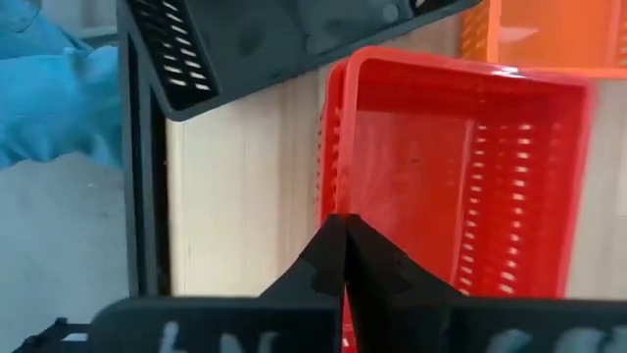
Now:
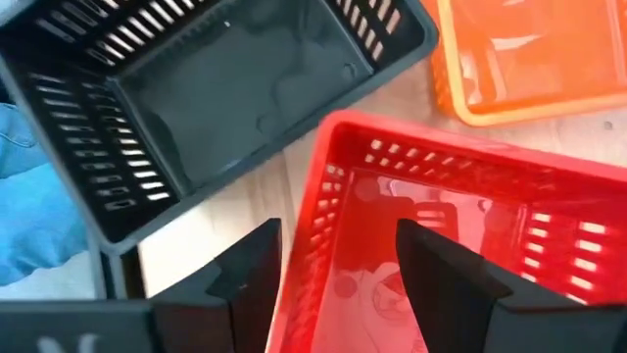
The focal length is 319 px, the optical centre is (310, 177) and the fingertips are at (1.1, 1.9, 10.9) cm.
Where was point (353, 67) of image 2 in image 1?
[396, 7]
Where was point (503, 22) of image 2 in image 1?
out of view
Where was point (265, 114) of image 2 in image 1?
[309, 33]
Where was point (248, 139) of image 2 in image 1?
[289, 54]
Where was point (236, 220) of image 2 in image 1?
[267, 124]
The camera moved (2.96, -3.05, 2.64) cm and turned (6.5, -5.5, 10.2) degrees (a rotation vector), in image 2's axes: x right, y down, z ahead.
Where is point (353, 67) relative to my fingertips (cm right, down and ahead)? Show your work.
Same point in image 1: (396, 7)
Lens distortion: small
Without the rotation = (396, 7) rotated by (-6.5, 5.5, -10.2) degrees = (396, 33)
Parallax in x = 396 - 353 = 43 px
Pixels from centre = 396 - 310 = 86 px
Depth = (focal length * move right - pixels from centre * move ahead) / parallax = (319 * 2.96 - 86 * 2.64) / 43 = (944.24 - 227.04) / 43 = 717.2 / 43 = 16.7 cm
Right of the camera = (x - centre x) * depth / focal length = (353 - 310) * 16.7 / 319 = 2.3 cm
Down from the camera = (y - centre y) * depth / focal length = (67 - 177) * 16.7 / 319 = -5.8 cm
Offset = (right, down, depth) - fingertips = (2.3, -5.8, 16.7) - (1.1, 1.9, 10.9) = (1.2, -7.7, 5.8) cm
Between the fingers? no
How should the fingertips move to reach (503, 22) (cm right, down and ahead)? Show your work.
Same point in image 1: out of view, so can't triangulate
Estimated depth ≈ 16.1 cm
Right of the camera ≈ 9.9 cm
Down from the camera ≈ -7.9 cm
Offset = (right, down, depth) - fingertips = (9.9, -7.9, 16.1) - (1.1, 1.9, 10.9) = (8.8, -9.8, 5.2) cm
Between the fingers? no
